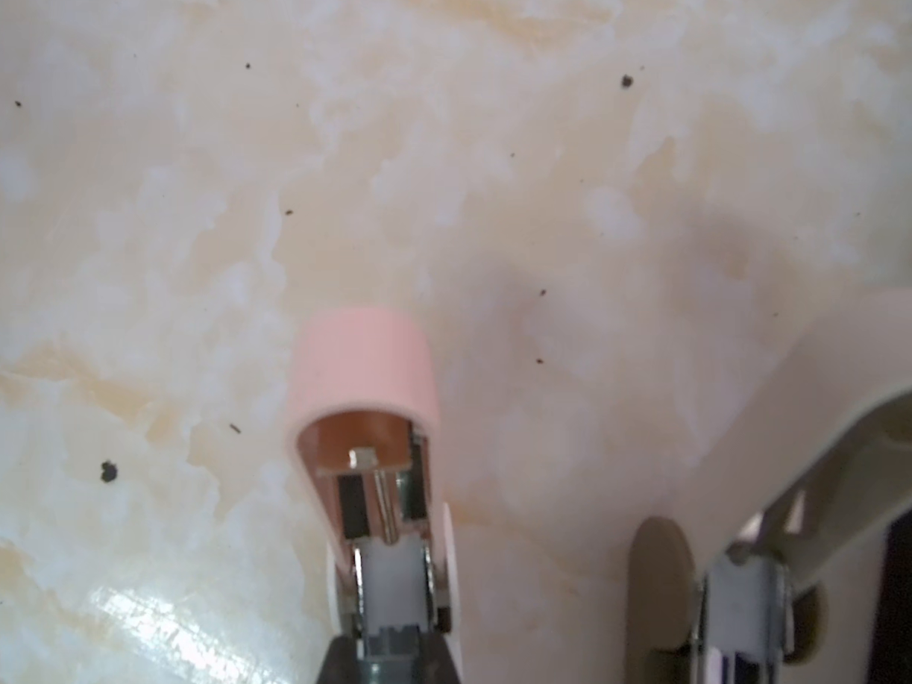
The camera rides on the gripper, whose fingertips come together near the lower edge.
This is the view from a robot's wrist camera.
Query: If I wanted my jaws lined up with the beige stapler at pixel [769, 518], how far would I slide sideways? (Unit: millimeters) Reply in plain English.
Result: The sideways correction needed to align the end effector with the beige stapler at pixel [769, 518] is 71 mm to the right.
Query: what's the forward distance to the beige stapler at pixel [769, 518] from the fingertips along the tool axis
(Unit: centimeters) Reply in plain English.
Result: The fingertips would come level with the beige stapler at pixel [769, 518] after a forward move of 0.7 cm.
